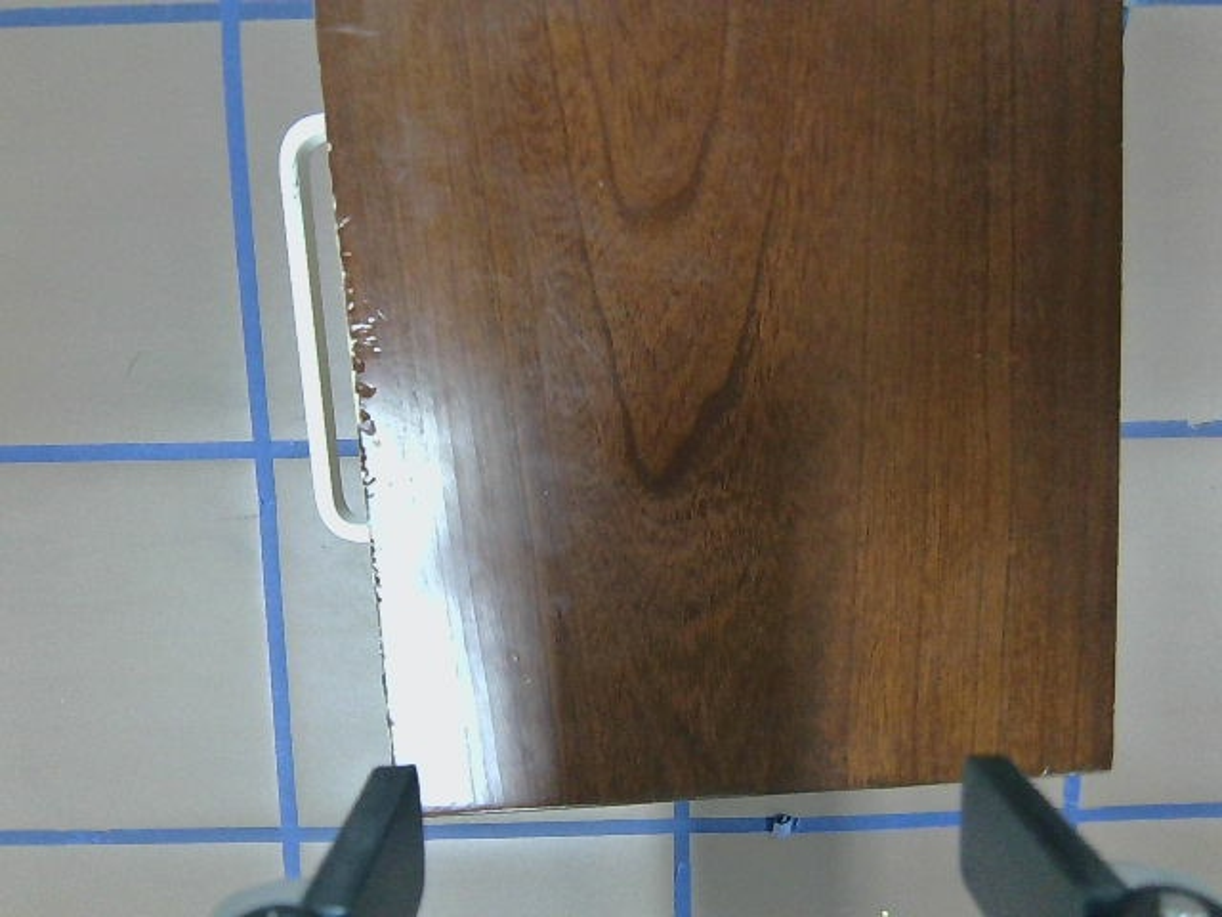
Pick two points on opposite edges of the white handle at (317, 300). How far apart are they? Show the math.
Real size ≈ 16.2 cm
Endpoints: (299, 121), (342, 537)
Apparent size = √((342 − 299)² + (537 − 121)²) = 418 px
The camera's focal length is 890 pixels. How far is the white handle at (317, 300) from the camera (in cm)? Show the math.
Distance from the camera = focal length × real size ÷ apparent size = 890 × 16.2 ÷ 418 = 34.5 cm
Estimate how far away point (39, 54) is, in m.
0.482
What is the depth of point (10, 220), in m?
0.494
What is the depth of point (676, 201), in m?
0.291
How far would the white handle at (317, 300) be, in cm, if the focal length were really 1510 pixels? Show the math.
Distance from the camera = focal length × real size ÷ apparent size = 1510 × 16.2 ÷ 418 = 58.5 cm
